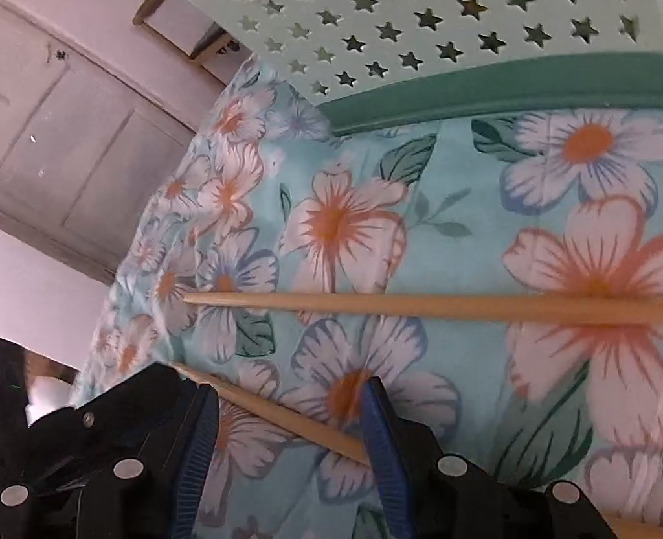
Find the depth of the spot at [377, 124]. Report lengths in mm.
197 mm, roughly.
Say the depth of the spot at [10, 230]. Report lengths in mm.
The depth is 1190 mm.
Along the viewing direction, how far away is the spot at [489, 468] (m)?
The depth is 0.095 m.
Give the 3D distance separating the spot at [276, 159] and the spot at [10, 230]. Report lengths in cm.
Looks like 155.6 cm.
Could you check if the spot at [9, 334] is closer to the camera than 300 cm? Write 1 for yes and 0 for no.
1
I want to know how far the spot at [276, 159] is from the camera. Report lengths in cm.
Roughly 22.6 cm from the viewpoint.
